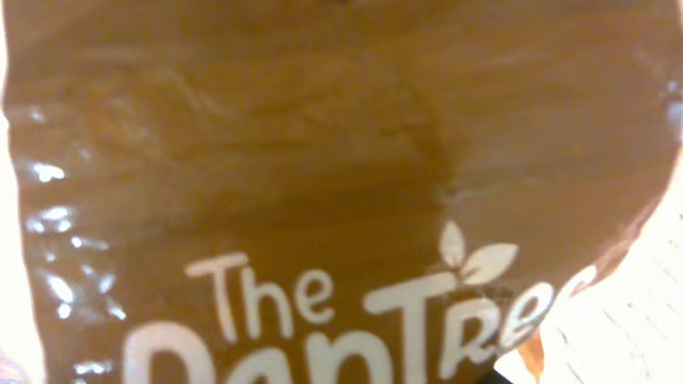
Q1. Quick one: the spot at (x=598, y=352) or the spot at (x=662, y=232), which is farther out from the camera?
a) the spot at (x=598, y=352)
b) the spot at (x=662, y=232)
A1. a

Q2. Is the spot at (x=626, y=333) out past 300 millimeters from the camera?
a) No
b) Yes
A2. a

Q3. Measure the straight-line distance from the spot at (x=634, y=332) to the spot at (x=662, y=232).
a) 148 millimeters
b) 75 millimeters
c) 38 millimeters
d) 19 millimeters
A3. c

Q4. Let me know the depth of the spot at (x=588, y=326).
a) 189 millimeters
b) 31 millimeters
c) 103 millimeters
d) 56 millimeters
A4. c

